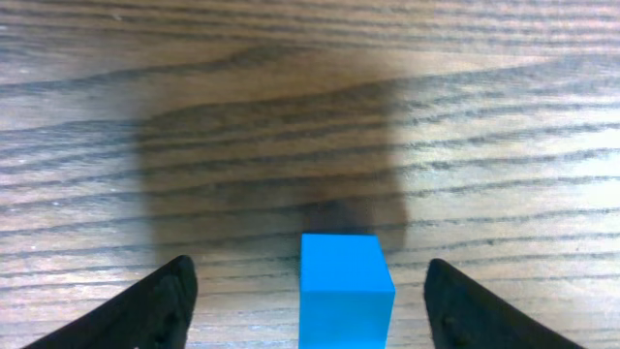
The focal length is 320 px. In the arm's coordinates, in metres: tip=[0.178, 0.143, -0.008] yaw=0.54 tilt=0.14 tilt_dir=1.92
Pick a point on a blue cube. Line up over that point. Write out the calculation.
Blue cube: pixel (346, 289)
Spot straight below the gripper: (309, 275)
Error right in the picture ≈ 0.009 m
Error up in the picture ≈ 0.006 m (measured in the arm's xy plane; from this camera angle, the point appears below the landing spot)
Picture right, in the arm's axes = (cos(yaw), sin(yaw)) = (cos(0.54), sin(0.54)) = (0.858, 0.514)
Picture up, in the arm's axes = (-sin(yaw), cos(yaw)) = (-0.514, 0.858)
Move = error right × picture right + error up × picture up = 0.009 × (0.858, 0.514) + 0.006 × (-0.514, 0.858) = (0.005, 0.010) m
New position = tip + move = (0.178, 0.143) + (0.005, 0.010) = (0.183, 0.153) m
Length of the move = √(0.005² + 0.010²) = 0.011 m
Lined up to begin with (within 0.02 m)? 0.011 < 0.02, so yes
